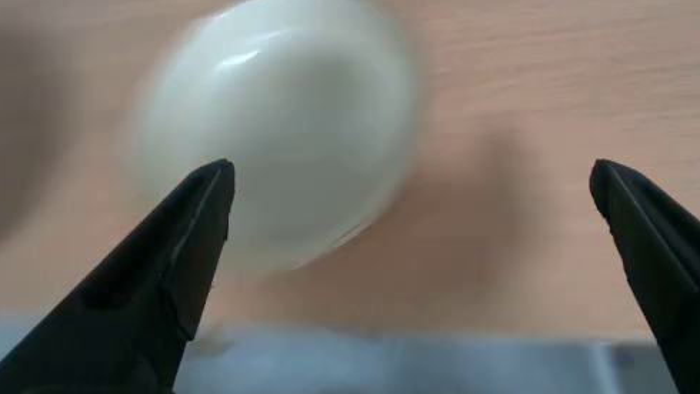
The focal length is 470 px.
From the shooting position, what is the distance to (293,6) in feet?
0.794

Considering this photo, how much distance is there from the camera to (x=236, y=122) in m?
0.249

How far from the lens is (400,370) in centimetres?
18.5

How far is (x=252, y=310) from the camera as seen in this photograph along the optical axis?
20.8 cm

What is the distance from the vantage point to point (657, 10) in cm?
20.5

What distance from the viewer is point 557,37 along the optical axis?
215mm

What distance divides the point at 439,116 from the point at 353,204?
0.190ft

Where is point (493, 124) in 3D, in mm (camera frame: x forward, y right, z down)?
(208, 65, -33)

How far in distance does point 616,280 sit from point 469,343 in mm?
60

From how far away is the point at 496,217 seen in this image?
19.2cm

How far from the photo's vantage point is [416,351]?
0.605 ft

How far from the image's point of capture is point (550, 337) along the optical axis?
6.70 inches

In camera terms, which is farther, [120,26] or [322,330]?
[120,26]

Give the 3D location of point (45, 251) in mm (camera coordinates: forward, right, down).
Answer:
(254, -157, 28)

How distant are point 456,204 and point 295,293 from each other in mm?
79

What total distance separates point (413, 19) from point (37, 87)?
24.1cm

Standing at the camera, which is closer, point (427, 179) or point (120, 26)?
point (427, 179)

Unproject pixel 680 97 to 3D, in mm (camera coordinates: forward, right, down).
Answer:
(187, 139, -42)

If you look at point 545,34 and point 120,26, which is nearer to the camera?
point 545,34

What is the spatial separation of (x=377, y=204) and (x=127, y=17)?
22.4 centimetres

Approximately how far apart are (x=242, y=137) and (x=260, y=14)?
0.212 feet
